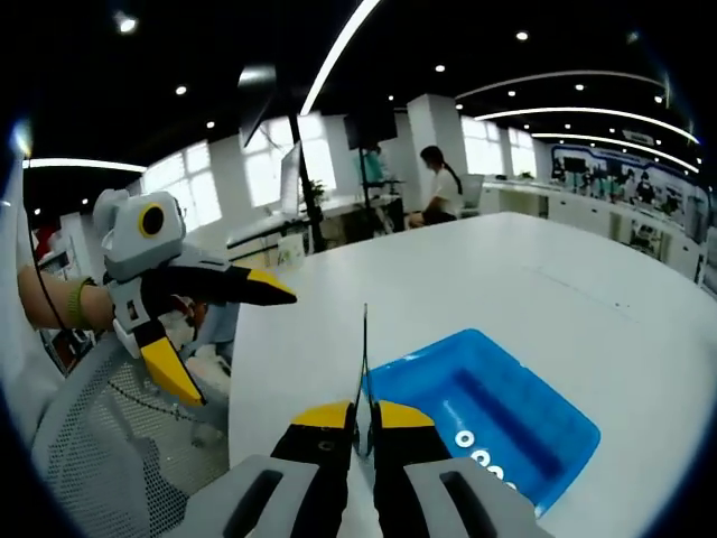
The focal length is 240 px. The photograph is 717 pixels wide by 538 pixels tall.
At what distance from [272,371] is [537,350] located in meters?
0.33

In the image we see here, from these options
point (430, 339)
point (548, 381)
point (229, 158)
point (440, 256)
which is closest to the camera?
point (548, 381)

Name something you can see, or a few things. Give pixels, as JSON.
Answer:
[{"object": "mesh chair", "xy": [101, 438]}, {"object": "tweezers", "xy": [365, 356]}]

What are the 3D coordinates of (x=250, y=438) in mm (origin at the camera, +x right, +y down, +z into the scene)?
(-112, 152, 183)

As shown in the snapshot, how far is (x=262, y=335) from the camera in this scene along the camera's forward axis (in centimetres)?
35.1

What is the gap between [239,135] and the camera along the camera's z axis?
3.17 metres

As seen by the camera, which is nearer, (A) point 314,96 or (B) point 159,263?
(B) point 159,263

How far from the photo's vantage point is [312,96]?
103.55 inches

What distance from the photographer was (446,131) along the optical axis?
3137 mm

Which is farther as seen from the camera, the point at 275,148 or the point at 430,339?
the point at 275,148

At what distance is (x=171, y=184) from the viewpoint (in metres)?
2.98

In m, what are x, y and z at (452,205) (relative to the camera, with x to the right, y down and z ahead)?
(0.832, -0.750, 1.985)

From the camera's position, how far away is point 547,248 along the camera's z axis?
50.0cm

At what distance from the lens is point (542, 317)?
0.27 metres

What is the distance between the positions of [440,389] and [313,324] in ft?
0.72

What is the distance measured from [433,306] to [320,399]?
218mm

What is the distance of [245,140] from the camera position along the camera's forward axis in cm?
80.6

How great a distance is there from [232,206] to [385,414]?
4.46 meters
